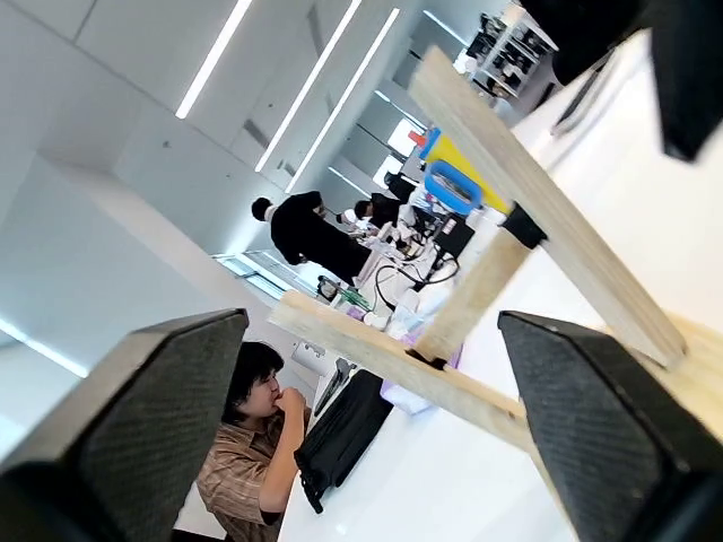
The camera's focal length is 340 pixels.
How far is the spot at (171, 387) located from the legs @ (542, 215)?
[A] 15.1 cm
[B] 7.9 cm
[A] 15.1 cm
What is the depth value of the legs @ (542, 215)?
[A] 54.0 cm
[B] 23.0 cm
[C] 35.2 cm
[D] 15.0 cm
[D] 15.0 cm
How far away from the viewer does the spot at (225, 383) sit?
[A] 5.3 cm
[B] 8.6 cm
[B] 8.6 cm
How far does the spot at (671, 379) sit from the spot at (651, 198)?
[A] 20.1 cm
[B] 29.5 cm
[A] 20.1 cm
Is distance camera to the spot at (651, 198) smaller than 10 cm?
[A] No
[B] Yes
[A] No
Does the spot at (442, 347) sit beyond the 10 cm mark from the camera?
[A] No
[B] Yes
[B] Yes
